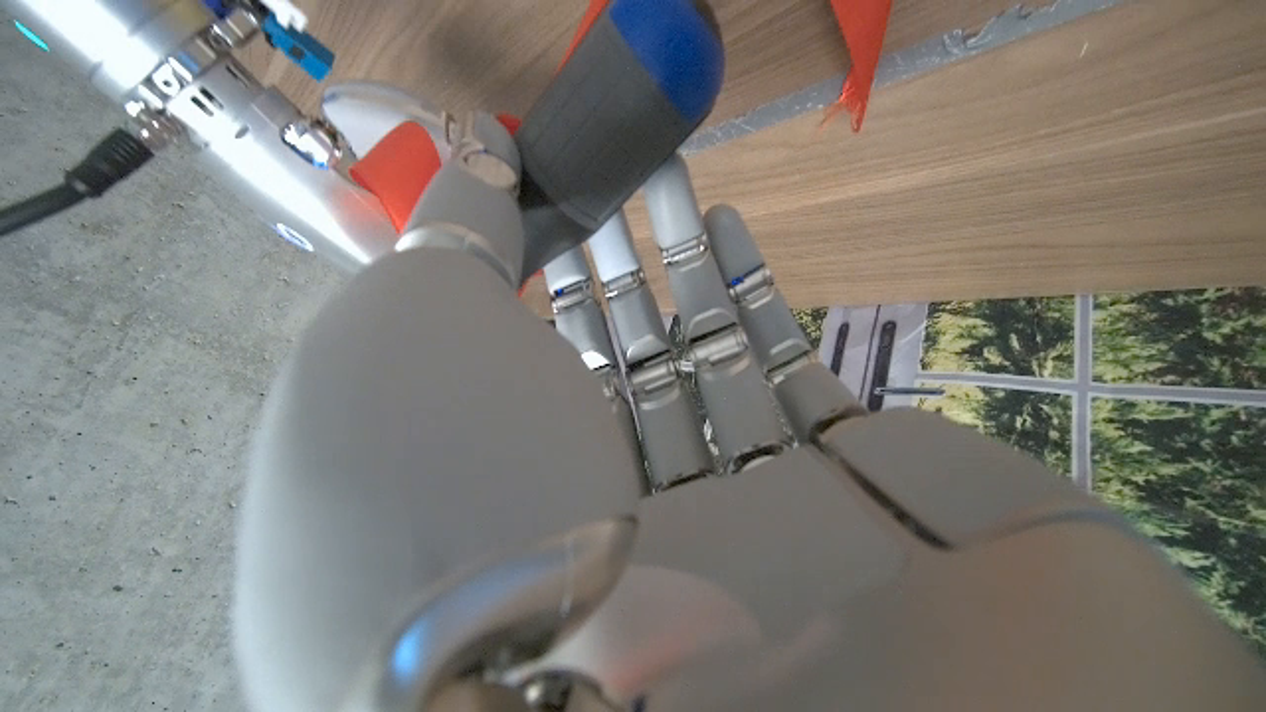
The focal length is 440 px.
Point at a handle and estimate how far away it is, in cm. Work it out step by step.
Position in the image: (602, 119)
Opposite edges: (547, 89), (656, 167)
Size in the image = √((656 − 547)² + (167 − 89)²) = 134 px
Real size ≈ 3.3 cm
Depth = focal length × real size / size in the image = 440 × 3.3 / 134 = 10.8 cm
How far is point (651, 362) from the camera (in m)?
0.132
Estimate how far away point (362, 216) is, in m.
0.237
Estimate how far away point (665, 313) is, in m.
0.692
